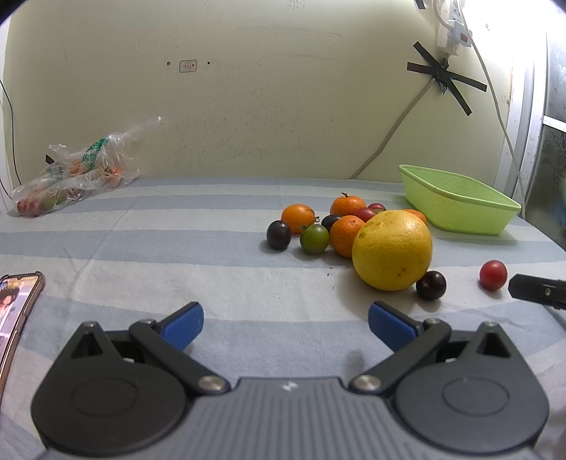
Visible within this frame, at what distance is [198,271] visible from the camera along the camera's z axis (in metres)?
0.215

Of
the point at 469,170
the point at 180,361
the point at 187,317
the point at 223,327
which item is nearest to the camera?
the point at 180,361

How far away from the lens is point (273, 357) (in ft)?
0.483

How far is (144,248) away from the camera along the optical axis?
9.41 inches

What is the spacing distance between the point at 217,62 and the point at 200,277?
397mm

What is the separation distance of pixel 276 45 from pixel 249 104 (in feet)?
0.414

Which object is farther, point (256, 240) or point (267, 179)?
point (267, 179)

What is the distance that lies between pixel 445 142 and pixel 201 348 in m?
0.612

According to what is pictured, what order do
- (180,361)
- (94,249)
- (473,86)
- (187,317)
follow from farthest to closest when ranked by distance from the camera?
(473,86) → (94,249) → (187,317) → (180,361)

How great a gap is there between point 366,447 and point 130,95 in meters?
0.573

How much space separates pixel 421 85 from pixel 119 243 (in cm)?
59.2

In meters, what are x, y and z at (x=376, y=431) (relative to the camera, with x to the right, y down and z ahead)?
(0.018, 0.039, 0.042)

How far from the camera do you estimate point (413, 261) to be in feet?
0.572

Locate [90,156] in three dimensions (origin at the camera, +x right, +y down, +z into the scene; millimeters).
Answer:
(-372, -162, 370)

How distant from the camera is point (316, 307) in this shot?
187mm

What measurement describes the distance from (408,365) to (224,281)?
16.5 cm

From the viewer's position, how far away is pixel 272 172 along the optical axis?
0.504 m

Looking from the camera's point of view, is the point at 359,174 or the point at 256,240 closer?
the point at 256,240

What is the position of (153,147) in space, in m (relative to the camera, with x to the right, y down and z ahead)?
(-0.268, -0.188, 0.444)

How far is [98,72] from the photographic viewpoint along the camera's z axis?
13.28 inches

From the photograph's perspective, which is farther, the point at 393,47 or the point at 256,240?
the point at 393,47

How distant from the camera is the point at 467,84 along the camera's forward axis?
16.48 inches

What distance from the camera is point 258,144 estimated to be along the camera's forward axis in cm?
47.3
